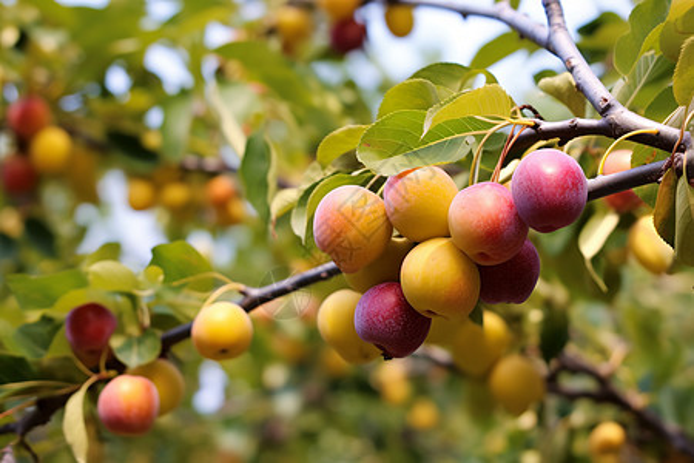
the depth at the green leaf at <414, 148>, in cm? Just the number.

51.5

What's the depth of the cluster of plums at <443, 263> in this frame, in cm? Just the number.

49.7

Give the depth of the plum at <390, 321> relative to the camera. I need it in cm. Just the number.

51.4

